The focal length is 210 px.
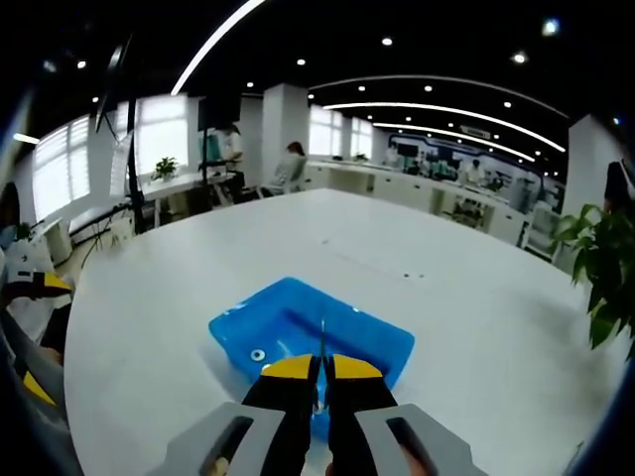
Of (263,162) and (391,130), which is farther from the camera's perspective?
(391,130)

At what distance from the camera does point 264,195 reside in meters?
2.15

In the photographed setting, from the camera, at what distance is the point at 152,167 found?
3.02m

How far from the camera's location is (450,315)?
10.67 inches

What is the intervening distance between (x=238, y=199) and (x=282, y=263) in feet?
7.68

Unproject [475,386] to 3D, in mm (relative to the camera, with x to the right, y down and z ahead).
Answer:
(181, 156, 157)

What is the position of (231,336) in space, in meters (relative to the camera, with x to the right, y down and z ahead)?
(-0.093, 0.087, 0.192)

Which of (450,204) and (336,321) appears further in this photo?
(450,204)

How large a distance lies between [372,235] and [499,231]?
222.8 centimetres

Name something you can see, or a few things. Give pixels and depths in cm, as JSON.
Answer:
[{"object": "container", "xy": [294, 323], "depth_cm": 25.4}]

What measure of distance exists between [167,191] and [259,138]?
3.61 meters

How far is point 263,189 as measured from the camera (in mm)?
2147

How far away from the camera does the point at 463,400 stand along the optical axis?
146mm

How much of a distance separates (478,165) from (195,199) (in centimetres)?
576.6

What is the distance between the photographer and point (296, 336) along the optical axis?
0.775 feet

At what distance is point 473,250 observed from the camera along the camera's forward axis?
49.8 centimetres

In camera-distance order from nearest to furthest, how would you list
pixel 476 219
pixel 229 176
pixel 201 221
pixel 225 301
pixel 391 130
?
pixel 225 301 → pixel 201 221 → pixel 229 176 → pixel 476 219 → pixel 391 130

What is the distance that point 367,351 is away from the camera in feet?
0.69
